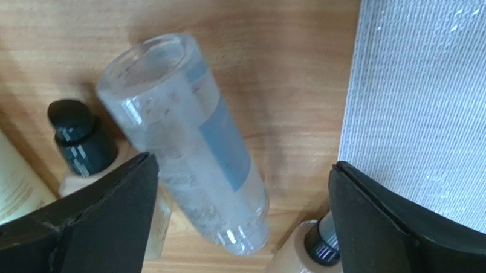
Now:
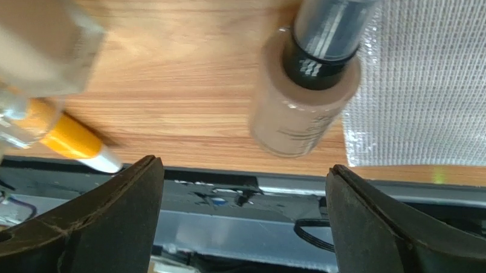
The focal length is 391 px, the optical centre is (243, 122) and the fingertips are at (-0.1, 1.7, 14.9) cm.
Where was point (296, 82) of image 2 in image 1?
[313, 258]
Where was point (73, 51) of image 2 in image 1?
[158, 229]
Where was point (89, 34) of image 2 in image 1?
[165, 215]
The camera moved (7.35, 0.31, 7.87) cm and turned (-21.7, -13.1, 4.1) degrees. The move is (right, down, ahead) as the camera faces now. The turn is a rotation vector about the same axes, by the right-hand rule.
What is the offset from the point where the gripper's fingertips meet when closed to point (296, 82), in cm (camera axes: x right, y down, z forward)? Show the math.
Match in image 1: (313, 258)
Lens distortion: small
Corrected for the turn = (313, 258) rotated by (21.7, 13.1, -4.1) degrees = (410, 100)
Shift in x = 410 - 296 = 114 px
Pixels from centre = 410 - 243 = 167 px
Depth = (focal length * move right - pixels from centre * move ahead) / shift = (391 * 7.35 - 167 * 7.87) / 114 = (2873.85 - 1314.29) / 114 = 1559.56 / 114 = 13.7 cm
Right of the camera = (x - centre x) * depth / focal length = (296 - 243) * 13.7 / 391 = 1.9 cm
Down from the camera = (y - centre y) * depth / focal length = (82 - 122) * 13.7 / 391 = -1.4 cm
From the fingertips = (right, down, depth) - fingertips = (1.9, -1.4, 13.7) - (-0.1, 1.7, 14.9) = (2.0, -3.1, -1.2) cm
Between the fingers? no
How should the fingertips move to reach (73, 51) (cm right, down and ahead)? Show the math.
Match in image 1: (158, 229)
Lens distortion: small
Corrected for the turn = (158, 229) rotated by (21.7, 13.1, -4.1) degrees = (253, 79)
Shift in x = 253 - 73 = 180 px
Pixels from centre = 253 - 243 = 10 px
Depth = (focal length * move right - pixels from centre * move ahead) / shift = (391 * 7.35 - 10 * 7.87) / 180 = (2873.85 - 78.7) / 180 = 2795.15 / 180 = 15.5 cm
Right of the camera = (x - centre x) * depth / focal length = (73 - 243) * 15.5 / 391 = -6.7 cm
Down from the camera = (y - centre y) * depth / focal length = (51 - 122) * 15.5 / 391 = -2.8 cm
From the fingertips = (right, down, depth) - fingertips = (-6.7, -2.8, 15.5) - (-0.1, 1.7, 14.9) = (-6.6, -4.5, 0.6) cm
Between the fingers? no
